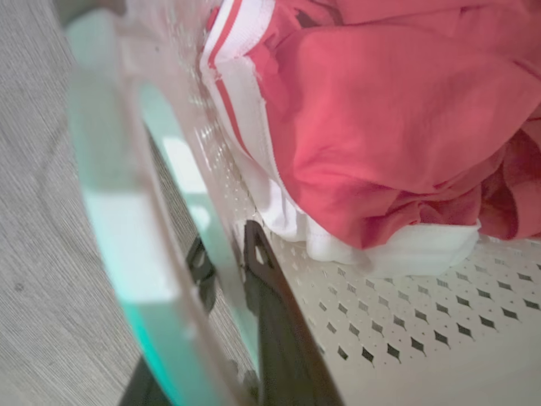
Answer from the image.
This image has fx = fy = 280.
Q1. camera distance: the spot at (395, 235) less than the spot at (366, 141)? Format: JSON
A1. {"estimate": false}

Q2. Estimate depth: the spot at (51, 323). In mm, please. Format: JSON
A2. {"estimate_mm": 290}

Q3. Need to know the nearer one: the spot at (226, 26) or the spot at (400, 363). Format: JSON
A3. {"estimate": "spot at (226, 26)"}

Q4. For this image, determine the depth of the spot at (451, 372). In mm, please. Format: JSON
A4. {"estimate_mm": 155}

